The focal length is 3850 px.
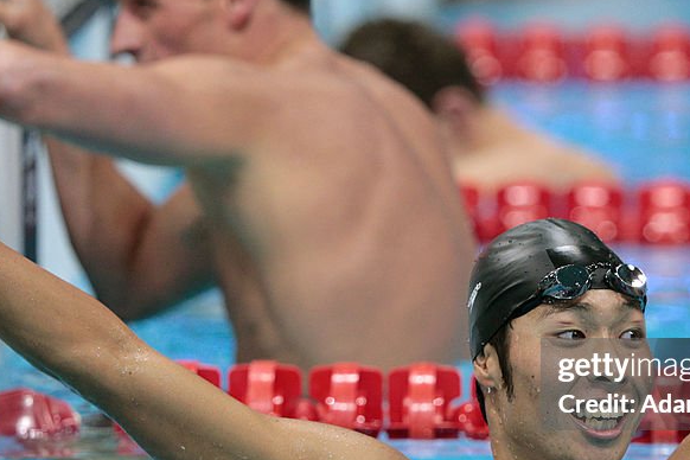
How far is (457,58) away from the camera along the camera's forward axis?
11116mm

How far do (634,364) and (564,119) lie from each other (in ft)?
33.1

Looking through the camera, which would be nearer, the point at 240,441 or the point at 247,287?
the point at 240,441

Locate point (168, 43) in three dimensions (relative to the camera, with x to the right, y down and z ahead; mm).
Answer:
(-373, -396, 8183)

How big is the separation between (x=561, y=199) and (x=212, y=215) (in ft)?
12.2

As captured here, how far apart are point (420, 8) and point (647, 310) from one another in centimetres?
975

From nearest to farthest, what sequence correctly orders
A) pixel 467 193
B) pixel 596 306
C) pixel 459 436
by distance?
pixel 596 306 < pixel 459 436 < pixel 467 193

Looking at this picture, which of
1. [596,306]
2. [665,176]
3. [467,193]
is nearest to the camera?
[596,306]

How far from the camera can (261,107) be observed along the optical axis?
7.43 metres

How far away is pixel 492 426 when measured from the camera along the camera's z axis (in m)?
5.33

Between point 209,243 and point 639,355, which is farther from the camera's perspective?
point 209,243

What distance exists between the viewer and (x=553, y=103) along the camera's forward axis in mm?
15505

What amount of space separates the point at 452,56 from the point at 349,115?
133 inches

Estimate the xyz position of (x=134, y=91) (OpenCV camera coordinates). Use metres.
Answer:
(-0.38, -0.25, 7.01)

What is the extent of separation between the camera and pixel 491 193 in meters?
11.2

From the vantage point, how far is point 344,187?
7.58 metres

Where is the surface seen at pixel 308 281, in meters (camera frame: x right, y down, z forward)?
(-0.07, 0.10, 7.57)

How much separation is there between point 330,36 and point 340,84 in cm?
909

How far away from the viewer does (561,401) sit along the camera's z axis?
16.3 ft

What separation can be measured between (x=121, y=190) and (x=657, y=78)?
769 centimetres

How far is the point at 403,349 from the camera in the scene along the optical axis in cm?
769

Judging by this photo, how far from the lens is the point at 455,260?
7907mm

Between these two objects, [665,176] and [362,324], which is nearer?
[362,324]
